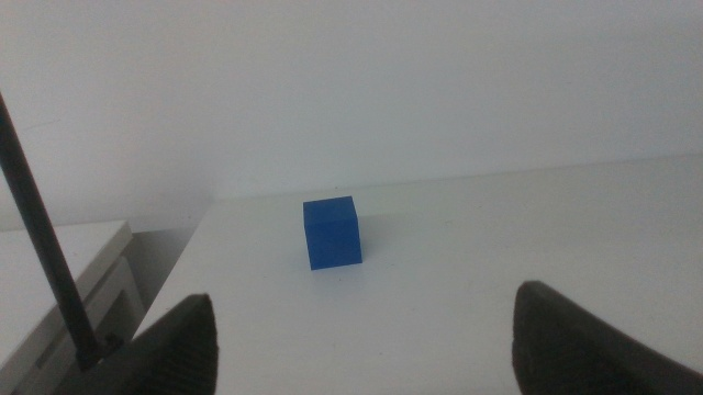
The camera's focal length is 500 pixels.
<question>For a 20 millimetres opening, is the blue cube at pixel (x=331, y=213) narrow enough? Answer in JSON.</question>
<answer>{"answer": false}</answer>
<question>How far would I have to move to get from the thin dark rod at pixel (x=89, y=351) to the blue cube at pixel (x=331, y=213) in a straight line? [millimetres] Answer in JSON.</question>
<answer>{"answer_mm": 267}</answer>
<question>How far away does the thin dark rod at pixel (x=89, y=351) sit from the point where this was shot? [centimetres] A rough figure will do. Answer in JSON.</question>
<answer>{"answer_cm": 48}</answer>
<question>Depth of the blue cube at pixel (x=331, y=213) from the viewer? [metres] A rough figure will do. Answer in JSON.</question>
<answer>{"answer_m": 0.49}</answer>
